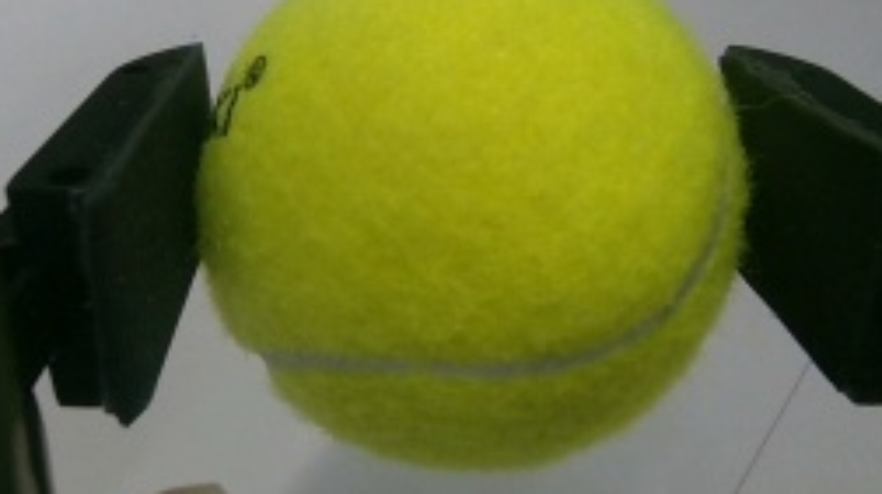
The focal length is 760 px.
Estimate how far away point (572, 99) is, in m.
0.083
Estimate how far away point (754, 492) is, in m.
0.197
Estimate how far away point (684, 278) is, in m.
0.087
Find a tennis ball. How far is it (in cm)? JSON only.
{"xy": [467, 187], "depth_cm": 8.1}
